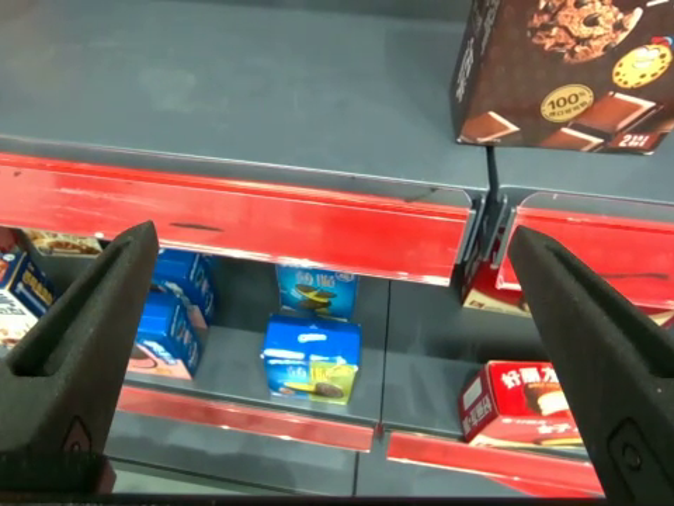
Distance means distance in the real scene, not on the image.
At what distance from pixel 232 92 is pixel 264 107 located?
0.072 ft

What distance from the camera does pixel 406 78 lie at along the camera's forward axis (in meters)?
0.25

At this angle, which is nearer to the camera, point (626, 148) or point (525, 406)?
point (626, 148)

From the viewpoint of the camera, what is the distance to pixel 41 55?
25.3 centimetres

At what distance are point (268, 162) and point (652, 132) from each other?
0.557 ft

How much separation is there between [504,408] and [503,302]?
177 mm

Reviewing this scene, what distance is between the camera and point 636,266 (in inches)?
8.43

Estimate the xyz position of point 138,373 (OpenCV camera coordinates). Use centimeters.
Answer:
(-23.6, 14.3, 53.0)

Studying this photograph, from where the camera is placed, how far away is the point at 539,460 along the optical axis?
518 millimetres

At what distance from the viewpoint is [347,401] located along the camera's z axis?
52.3 centimetres

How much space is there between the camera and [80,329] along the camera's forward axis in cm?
8.1

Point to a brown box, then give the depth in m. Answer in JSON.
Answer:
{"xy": [587, 70], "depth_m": 0.189}

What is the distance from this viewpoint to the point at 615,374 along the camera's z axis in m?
0.09

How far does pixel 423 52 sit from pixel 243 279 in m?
0.41

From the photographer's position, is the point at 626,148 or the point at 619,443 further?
the point at 626,148

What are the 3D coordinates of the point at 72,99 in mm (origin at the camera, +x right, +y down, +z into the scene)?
(-139, -81, 232)

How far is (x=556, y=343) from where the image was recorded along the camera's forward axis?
105 millimetres

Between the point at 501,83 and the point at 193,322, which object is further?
the point at 193,322
